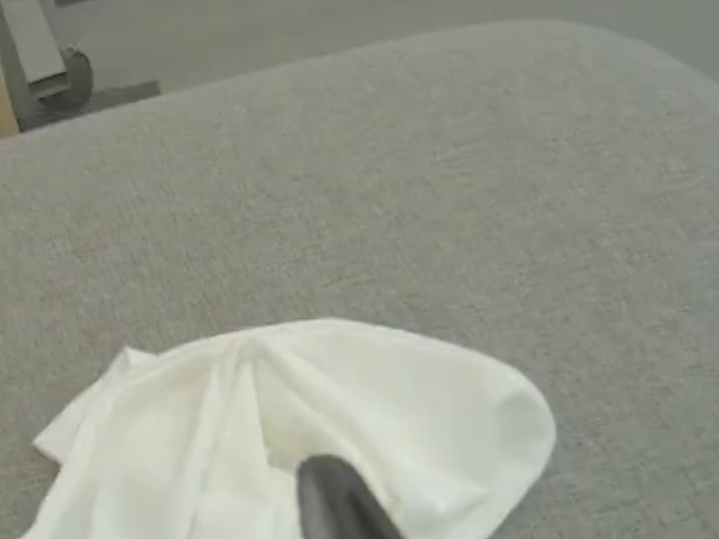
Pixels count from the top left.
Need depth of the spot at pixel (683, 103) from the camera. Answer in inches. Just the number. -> 14.2
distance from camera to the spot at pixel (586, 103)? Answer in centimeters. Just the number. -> 35.1
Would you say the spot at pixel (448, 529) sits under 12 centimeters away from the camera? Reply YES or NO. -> NO
